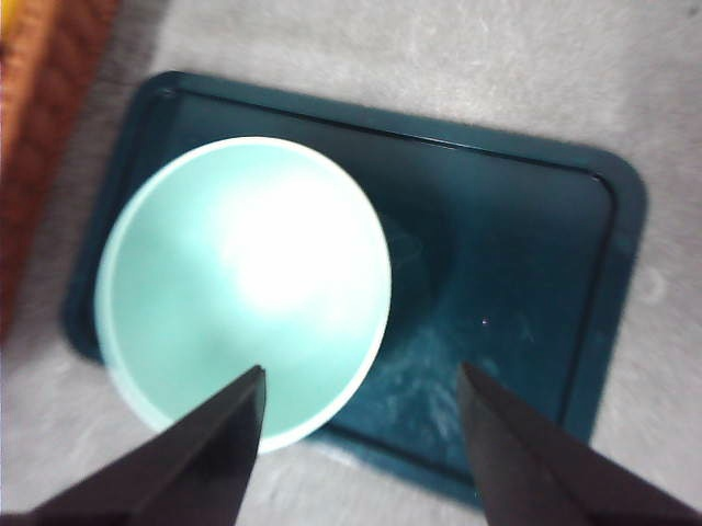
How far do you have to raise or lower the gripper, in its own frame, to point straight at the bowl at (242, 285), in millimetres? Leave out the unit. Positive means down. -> 28
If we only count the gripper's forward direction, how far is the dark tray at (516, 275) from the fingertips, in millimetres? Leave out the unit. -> 99
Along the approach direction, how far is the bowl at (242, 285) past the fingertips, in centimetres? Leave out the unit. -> 12.2
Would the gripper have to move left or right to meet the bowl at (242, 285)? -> left
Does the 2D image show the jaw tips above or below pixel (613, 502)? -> above
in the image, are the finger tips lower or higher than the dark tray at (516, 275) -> lower
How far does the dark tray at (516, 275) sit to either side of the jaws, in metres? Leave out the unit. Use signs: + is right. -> 0.069
